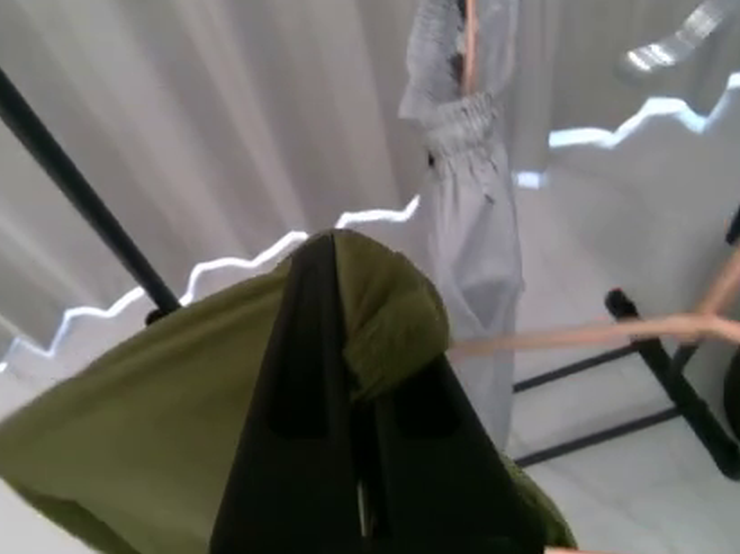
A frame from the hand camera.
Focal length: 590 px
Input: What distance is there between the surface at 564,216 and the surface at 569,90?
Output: about 0.29 m
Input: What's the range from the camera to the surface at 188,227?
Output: about 1.32 m
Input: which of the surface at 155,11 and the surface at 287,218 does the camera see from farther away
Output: the surface at 287,218
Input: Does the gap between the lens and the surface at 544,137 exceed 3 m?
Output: no
